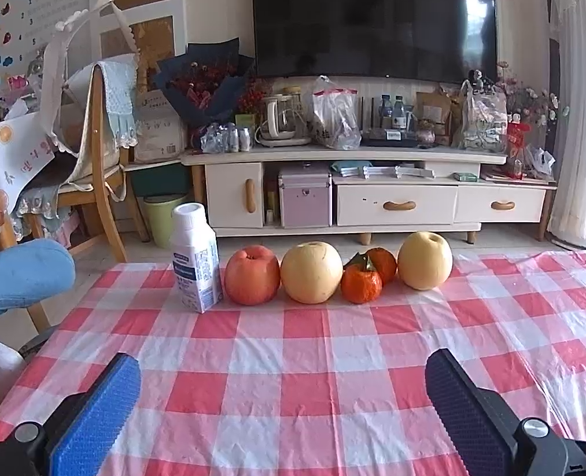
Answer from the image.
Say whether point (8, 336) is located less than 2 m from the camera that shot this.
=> yes
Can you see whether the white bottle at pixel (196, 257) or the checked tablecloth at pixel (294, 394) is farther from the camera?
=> white bottle
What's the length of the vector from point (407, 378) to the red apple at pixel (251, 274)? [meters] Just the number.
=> 0.220
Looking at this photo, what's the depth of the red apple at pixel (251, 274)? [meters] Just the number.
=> 0.434
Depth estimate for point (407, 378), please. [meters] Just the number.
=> 0.328
